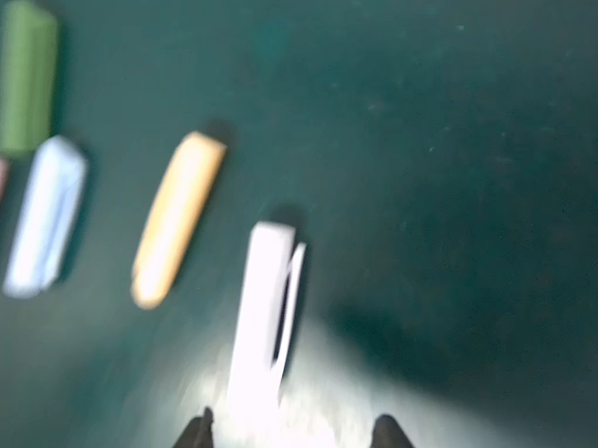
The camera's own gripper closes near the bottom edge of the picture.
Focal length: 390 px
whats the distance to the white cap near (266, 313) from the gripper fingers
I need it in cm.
4.0
